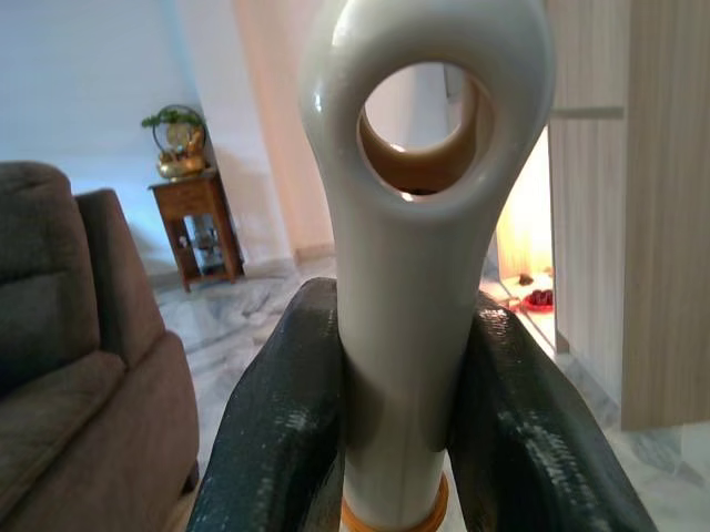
[request] Note to self: check how much farther pixel <672, 292> is from the camera than pixel <427, 350>. A rough figure will do. Don't use digits.
[reply] Ninety centimetres.
[request] What depth would a depth sensor at the camera report for the broom handle located at <417, 278>? A rough figure will do. Don't use digits.
[reply] Six centimetres.
[request] How far do you reckon the broom handle located at <417, 278> is from pixel <347, 454>? A rough figure will do. Don't use digits.
[reply] Four centimetres.
[request] For this image, determine the depth of pixel <357, 382>. A rough figure will do. Don't use digits.
[reply] Seven centimetres.
[request] I want to know how far pixel <347, 454> is from the camera. A rough figure will do. Don't use digits.
[reply] Eight centimetres.
